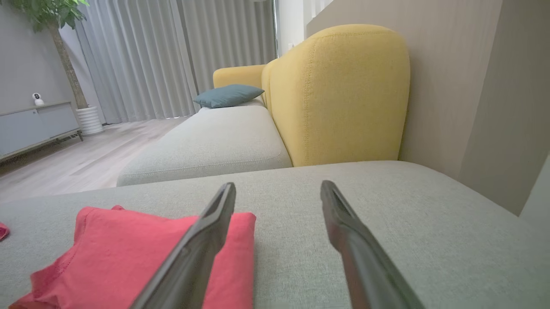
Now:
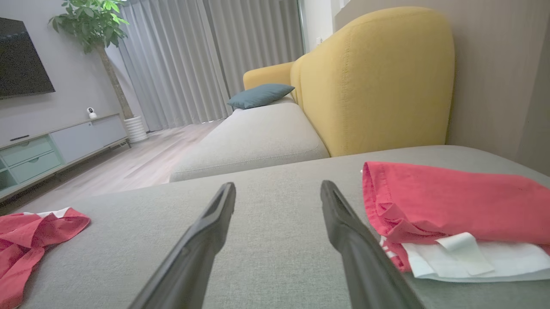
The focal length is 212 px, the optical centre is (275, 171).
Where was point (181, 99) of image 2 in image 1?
[145, 91]
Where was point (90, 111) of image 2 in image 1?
[36, 97]
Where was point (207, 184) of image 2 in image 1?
[154, 191]
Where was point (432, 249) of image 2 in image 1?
hidden
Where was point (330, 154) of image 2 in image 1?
[292, 163]
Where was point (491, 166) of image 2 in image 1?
[436, 186]
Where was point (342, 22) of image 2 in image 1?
[311, 31]
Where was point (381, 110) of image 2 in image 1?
[340, 123]
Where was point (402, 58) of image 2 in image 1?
[362, 74]
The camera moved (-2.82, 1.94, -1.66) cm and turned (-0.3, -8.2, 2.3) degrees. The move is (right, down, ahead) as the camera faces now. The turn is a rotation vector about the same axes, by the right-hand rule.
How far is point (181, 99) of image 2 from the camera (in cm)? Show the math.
Same point in image 1: (145, 91)
Lens distortion: small
Corrected for the turn = (145, 91) rotated by (0.3, 8.2, -2.3) degrees = (181, 100)
Parallax in y = 100 - 99 = 1 px, too small to triangulate
Estimated depth ≈ 369.9 cm
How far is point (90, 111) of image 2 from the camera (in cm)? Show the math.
Same point in image 1: (36, 97)
Lens distortion: too large to triangulate
Estimated depth ≈ 269.4 cm
